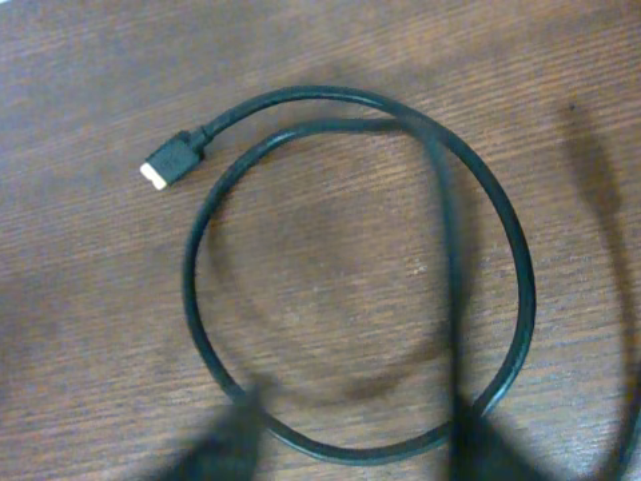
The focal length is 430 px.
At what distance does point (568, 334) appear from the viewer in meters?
0.157

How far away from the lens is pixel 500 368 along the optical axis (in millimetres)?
158

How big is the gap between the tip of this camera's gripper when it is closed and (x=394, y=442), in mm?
87

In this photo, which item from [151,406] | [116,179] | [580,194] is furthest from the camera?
[116,179]

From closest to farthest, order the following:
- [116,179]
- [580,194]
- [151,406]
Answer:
[580,194]
[151,406]
[116,179]

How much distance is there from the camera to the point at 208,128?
201 mm

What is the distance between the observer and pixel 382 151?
186mm

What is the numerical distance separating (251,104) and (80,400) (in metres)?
0.152

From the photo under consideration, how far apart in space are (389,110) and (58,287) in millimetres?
174

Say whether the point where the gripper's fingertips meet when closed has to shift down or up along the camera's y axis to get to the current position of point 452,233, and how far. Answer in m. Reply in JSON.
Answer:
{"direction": "up", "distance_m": 0.038}

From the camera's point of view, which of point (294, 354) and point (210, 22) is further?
point (210, 22)

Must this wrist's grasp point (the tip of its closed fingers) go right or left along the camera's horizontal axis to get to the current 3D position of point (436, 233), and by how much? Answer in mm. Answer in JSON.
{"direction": "right", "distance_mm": 39}

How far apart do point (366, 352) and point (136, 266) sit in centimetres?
11.2

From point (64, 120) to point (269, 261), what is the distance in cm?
13.1

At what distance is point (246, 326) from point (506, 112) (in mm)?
143

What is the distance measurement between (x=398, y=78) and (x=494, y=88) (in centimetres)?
4.2

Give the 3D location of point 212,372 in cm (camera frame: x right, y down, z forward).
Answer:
(-4.4, 5.4, 18.3)

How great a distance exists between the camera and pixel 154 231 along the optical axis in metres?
0.206

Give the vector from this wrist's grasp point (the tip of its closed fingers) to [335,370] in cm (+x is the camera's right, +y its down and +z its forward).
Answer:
(-0.2, 1.8, 8.2)

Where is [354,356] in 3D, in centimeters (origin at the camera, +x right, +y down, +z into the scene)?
(1.4, 4.7, 17.6)

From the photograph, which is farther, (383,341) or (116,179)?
(116,179)

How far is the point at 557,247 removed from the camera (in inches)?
6.41

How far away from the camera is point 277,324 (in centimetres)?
18.5

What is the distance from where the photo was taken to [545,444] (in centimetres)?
15.4

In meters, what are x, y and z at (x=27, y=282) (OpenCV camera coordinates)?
(-0.139, 0.020, 0.218)

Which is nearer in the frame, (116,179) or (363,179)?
(363,179)

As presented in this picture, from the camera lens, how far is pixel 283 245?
190 millimetres
